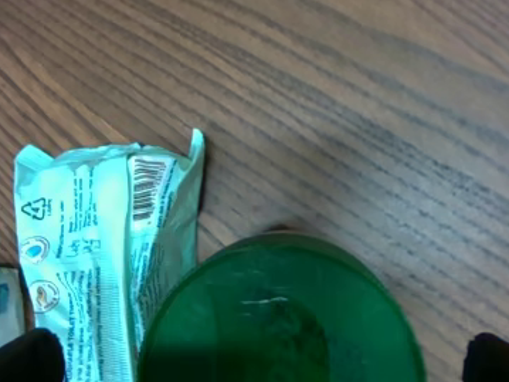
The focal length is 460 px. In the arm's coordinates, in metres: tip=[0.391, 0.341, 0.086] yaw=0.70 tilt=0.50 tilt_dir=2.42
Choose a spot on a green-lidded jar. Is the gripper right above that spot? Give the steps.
Green-lidded jar: at (281, 359)
Going straight down, the gripper lands at: (268, 345)
Error right in the image ≈ 0.002 m
Error up in the image ≈ -0.003 m
Image right, in the arm's axes = (cos(yaw), sin(yaw)) = (cos(0.70), sin(0.70)) = (0.765, 0.644)
Image up, in the arm's axes = (-sin(yaw), cos(yaw)) = (-0.644, 0.765)
Move = error right × image right + error up × image up = 0.002 × (0.765, 0.644) + (-0.003) × (-0.644, 0.765) = (0.003, -0.001) m
Goal = tip + move = (0.391, 0.341) + (0.003, -0.001) = (0.394, 0.340) m
Length of the move = √(0.003² + (-0.001)²) = 0.003 m
Lined up (within 0.02 m)? 0.003 < 0.02, so yes
